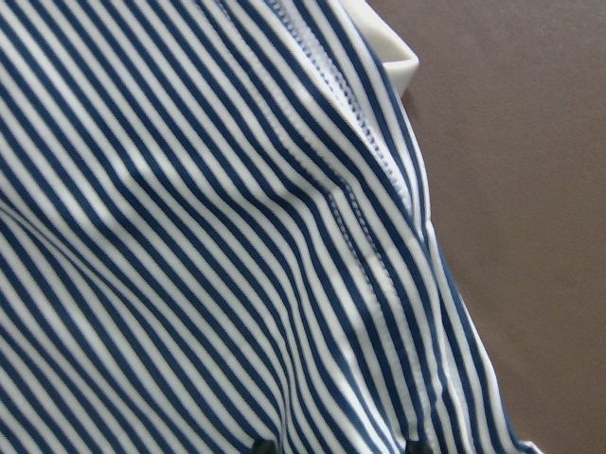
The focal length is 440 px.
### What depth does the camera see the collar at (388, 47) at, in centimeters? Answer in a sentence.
From the lens, the collar at (388, 47) is about 14.9 centimeters away.

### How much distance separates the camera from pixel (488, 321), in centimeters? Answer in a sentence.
Pixel (488, 321) has a depth from the camera of 15.3 centimeters.

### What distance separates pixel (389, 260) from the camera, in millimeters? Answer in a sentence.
In camera coordinates, pixel (389, 260) has a depth of 136 millimeters.

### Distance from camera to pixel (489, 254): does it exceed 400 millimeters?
nope

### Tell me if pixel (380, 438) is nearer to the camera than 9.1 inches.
yep

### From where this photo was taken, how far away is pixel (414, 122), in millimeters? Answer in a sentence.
From the lens, pixel (414, 122) is about 155 millimeters away.

